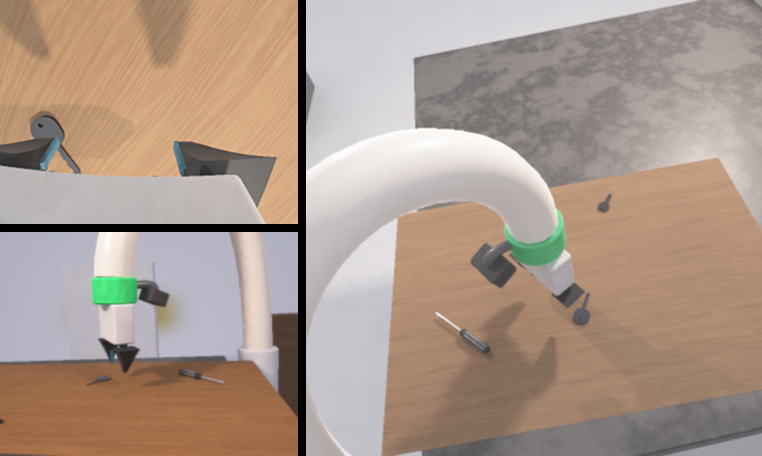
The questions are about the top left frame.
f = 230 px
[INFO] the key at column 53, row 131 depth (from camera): 15.0 centimeters
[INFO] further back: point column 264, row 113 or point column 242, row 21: point column 264, row 113
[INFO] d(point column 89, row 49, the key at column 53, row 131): 6.3 centimeters
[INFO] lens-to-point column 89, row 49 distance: 13.2 centimeters
